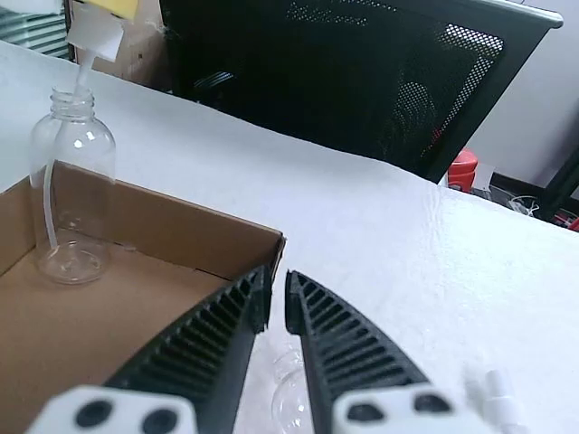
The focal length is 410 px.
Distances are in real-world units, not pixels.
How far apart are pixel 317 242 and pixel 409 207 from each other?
12.6 cm

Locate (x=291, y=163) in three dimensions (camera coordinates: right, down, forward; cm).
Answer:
(-0.5, -5.6, 41.7)

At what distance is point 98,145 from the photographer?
8.93 inches

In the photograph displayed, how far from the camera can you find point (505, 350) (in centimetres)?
29.3

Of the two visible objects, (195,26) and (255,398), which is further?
(195,26)

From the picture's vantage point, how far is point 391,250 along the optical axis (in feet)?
1.145

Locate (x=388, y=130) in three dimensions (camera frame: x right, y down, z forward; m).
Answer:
(0.134, -0.127, 0.595)

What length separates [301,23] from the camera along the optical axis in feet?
1.717

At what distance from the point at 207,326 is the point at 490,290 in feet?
0.989

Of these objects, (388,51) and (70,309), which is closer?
(70,309)

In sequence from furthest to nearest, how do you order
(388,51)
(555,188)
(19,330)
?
(555,188) > (388,51) > (19,330)

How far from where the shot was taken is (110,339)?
229 mm

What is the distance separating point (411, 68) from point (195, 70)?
331mm

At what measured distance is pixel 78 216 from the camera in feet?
0.814

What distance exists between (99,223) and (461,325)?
0.860ft

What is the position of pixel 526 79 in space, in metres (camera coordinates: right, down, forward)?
(1.180, -0.710, 2.099)

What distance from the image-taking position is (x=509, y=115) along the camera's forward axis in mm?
2220

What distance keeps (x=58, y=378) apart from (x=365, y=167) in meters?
0.341

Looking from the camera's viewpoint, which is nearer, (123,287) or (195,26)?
(123,287)

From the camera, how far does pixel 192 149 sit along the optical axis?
0.391m

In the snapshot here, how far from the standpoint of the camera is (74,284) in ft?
0.826

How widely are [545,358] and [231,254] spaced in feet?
0.782

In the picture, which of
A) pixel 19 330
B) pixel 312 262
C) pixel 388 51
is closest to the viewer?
pixel 19 330
